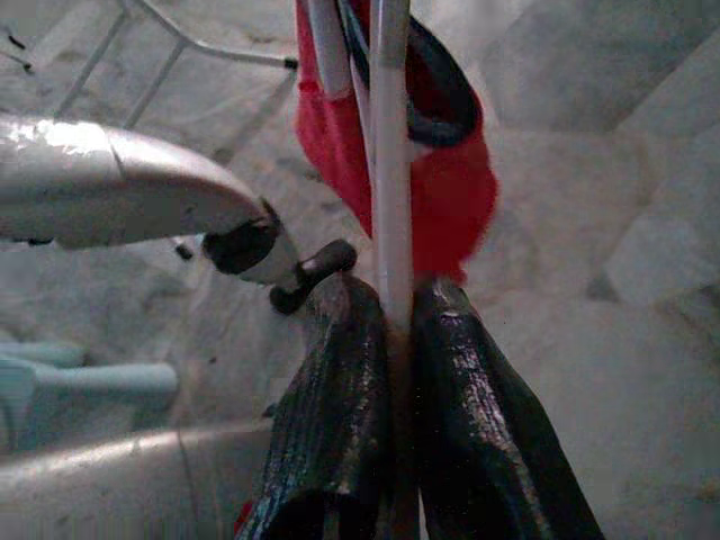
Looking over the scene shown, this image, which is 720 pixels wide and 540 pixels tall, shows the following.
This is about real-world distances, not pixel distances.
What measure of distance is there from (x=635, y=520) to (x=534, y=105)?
2.154ft

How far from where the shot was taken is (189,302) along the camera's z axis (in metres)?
0.884

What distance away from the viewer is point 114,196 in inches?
12.60

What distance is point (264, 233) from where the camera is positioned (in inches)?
18.60

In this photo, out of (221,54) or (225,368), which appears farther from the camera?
(221,54)

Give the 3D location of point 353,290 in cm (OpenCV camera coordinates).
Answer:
(-0.1, 0.4, 7.8)

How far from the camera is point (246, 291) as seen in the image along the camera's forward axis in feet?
2.788

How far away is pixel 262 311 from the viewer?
826 millimetres

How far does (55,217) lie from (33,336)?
864mm

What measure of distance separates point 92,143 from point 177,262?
2.102ft

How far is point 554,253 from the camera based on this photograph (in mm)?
708

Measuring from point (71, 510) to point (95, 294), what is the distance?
87.3cm

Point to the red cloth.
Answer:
[450, 191]

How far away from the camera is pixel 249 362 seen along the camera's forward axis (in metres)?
0.801

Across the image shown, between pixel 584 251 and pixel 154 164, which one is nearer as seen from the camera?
pixel 154 164

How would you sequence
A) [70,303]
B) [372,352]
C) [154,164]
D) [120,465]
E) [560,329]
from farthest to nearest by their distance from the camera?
[70,303] > [560,329] > [154,164] > [120,465] > [372,352]

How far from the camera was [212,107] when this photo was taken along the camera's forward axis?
3.389 feet

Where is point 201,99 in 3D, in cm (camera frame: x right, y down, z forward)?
(-36.3, -38.5, 105.1)
